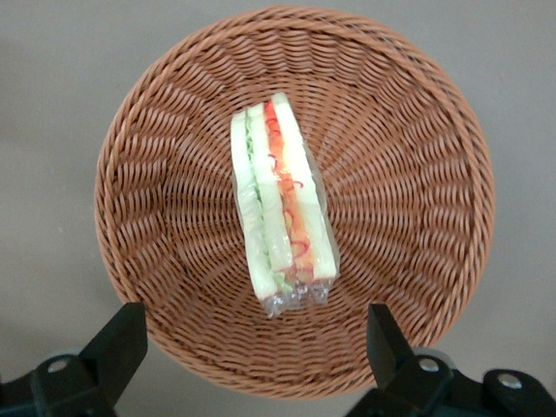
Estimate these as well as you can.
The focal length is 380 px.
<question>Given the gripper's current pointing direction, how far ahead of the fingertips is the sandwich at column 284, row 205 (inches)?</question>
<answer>2.5 in</answer>
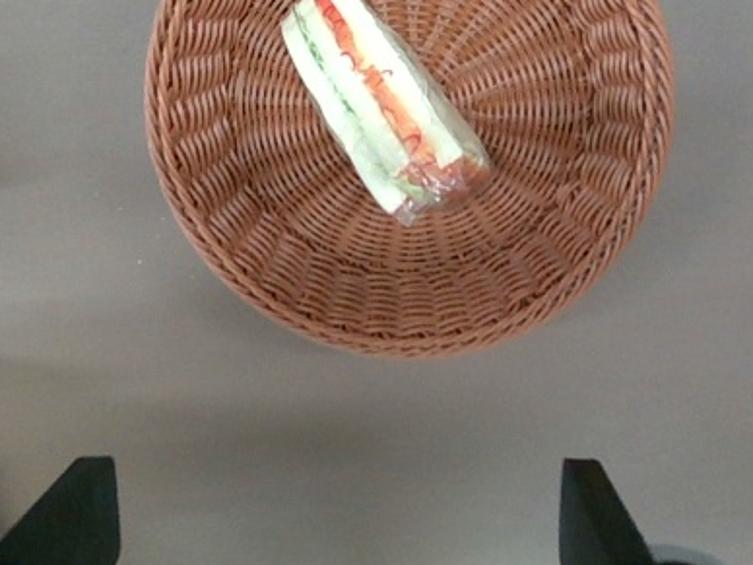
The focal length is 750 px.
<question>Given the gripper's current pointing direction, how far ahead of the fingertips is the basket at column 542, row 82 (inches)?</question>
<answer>11.8 in</answer>
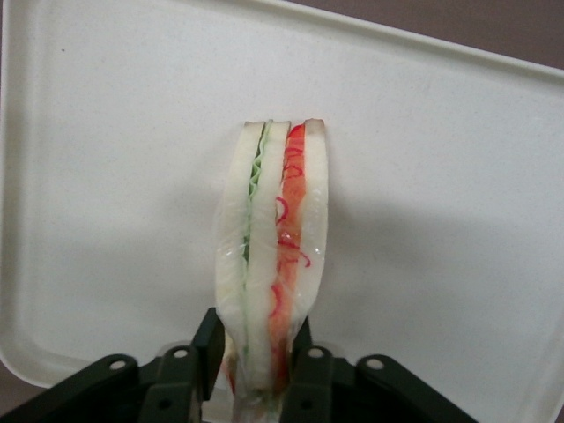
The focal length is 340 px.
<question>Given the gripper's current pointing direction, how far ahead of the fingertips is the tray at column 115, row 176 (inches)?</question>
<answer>2.3 in</answer>
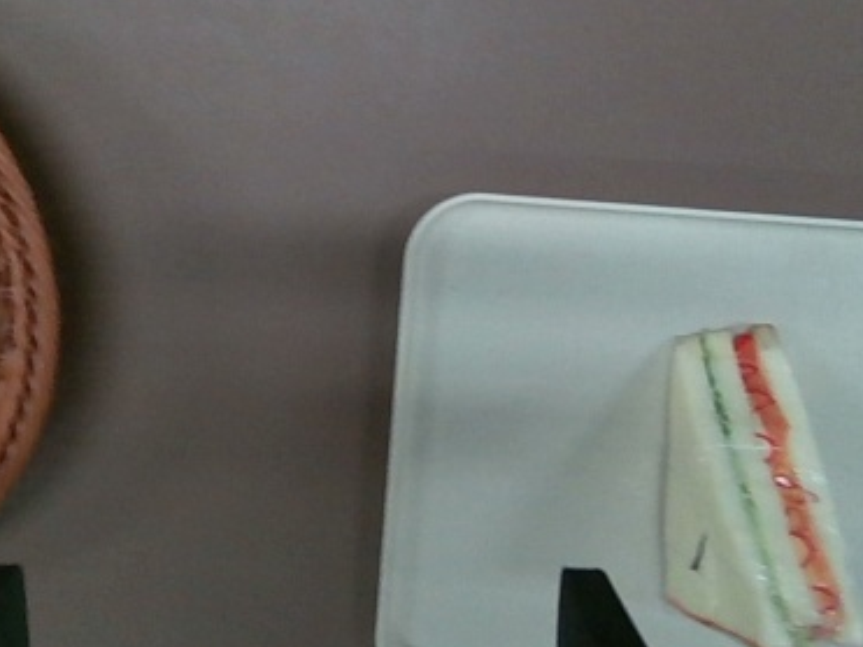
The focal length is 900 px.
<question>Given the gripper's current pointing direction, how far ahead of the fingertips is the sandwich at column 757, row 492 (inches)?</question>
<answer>8.4 in</answer>
